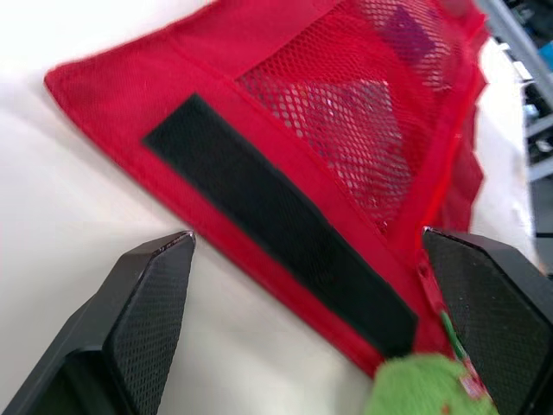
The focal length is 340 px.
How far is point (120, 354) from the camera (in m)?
0.059
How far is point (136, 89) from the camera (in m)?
0.101
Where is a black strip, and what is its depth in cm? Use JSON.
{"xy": [194, 140], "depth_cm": 10.4}
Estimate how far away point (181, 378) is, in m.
0.085
